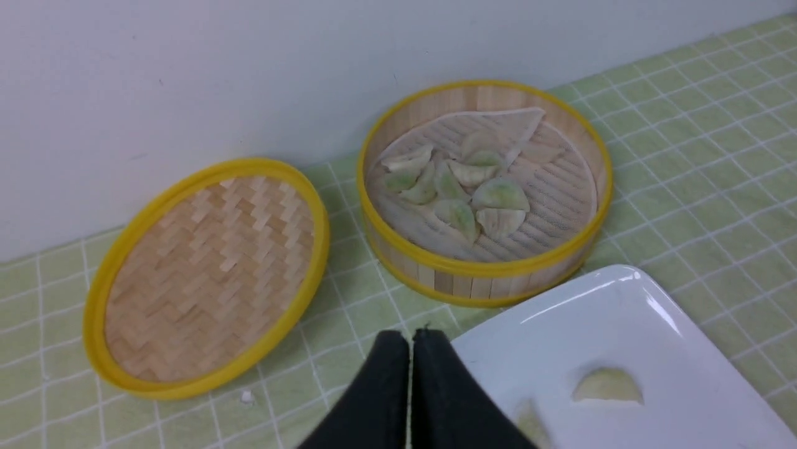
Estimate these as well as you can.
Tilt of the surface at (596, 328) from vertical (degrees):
86
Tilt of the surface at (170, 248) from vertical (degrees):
79
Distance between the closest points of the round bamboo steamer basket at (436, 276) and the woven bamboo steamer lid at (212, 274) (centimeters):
3.6
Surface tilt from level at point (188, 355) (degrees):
22
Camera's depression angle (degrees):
53
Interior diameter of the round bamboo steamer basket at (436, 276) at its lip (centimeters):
25.0
